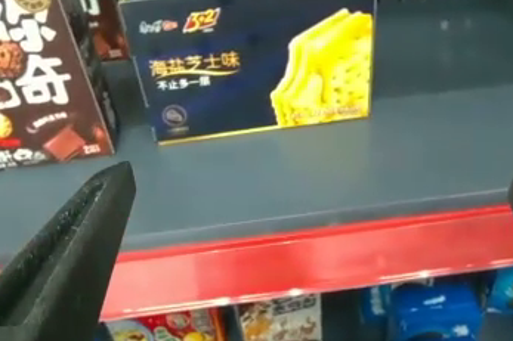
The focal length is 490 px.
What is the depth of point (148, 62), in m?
0.309
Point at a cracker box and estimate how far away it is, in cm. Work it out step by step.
Location: (255, 55)
Opposite edges: (135, 66), (374, 36)
Apparent size = √((374 - 135)² + (66 - 36)²) = 241 px
Actual size ≈ 15.7 cm
Depth = focal length × actual size / apparent size = 490 × 15.7 / 241 = 31.9 cm
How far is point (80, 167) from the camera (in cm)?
33.6
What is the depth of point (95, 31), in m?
0.424
